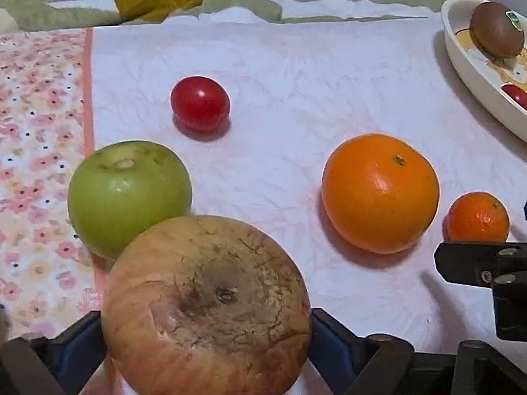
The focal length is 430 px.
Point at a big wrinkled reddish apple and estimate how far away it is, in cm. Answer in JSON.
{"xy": [206, 307], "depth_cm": 11.9}
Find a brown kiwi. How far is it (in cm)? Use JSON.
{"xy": [497, 29], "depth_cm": 28.0}
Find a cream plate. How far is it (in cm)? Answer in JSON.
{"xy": [474, 68], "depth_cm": 24.1}
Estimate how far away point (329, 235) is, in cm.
20.5
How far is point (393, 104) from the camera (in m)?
0.26
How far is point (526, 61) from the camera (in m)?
0.31
